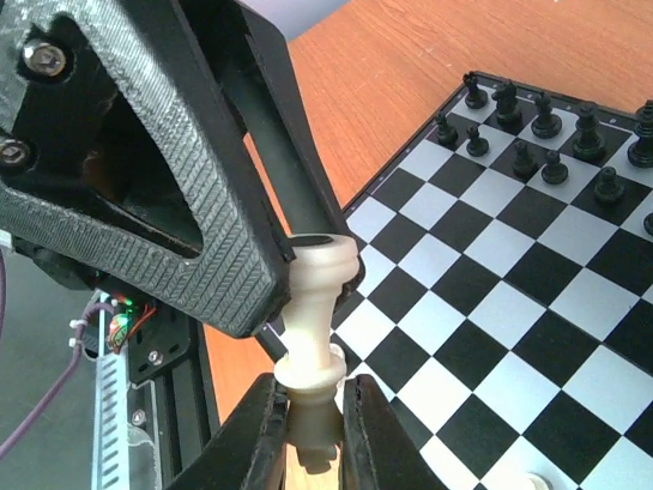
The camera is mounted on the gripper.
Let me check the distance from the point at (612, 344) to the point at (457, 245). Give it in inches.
4.2 inches

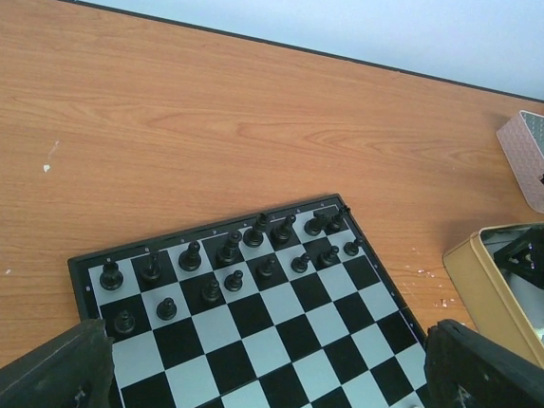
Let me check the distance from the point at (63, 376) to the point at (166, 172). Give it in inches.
13.0 inches

